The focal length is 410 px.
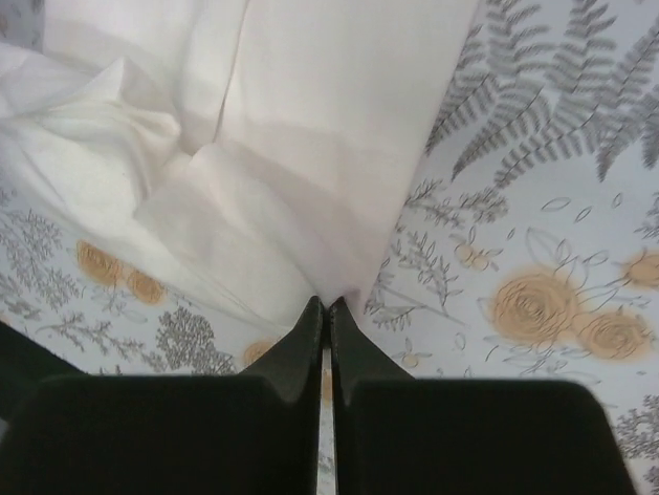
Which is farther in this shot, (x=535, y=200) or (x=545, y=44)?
(x=535, y=200)

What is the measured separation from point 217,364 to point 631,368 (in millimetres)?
256

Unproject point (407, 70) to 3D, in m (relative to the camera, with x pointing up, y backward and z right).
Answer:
(0.084, -0.196, 0.037)

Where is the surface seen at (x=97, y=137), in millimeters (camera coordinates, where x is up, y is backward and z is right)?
(46, -174, -98)

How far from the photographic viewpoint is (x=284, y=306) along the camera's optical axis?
16.4 centimetres

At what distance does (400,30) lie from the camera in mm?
191

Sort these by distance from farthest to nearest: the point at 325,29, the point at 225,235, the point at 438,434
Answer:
the point at 325,29
the point at 225,235
the point at 438,434

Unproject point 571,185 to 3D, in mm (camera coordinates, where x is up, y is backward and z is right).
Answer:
(30, -194, 115)

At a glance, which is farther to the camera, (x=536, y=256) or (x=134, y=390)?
(x=536, y=256)

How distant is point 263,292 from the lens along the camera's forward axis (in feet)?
0.56

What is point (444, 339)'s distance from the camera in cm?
23.9

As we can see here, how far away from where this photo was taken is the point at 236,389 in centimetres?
3.3

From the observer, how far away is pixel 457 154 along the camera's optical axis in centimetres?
20.4

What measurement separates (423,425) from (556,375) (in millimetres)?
237

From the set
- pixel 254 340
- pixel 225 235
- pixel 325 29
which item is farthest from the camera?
pixel 254 340

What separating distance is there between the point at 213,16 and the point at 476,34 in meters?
0.13

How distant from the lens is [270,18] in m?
0.20

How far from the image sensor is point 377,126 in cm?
20.7

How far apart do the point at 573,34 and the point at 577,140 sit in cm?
4.5

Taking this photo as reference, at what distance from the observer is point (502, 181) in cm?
20.2

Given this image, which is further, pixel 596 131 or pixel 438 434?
pixel 596 131

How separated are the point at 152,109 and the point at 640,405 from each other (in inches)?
11.83

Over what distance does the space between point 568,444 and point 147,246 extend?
6.86 inches
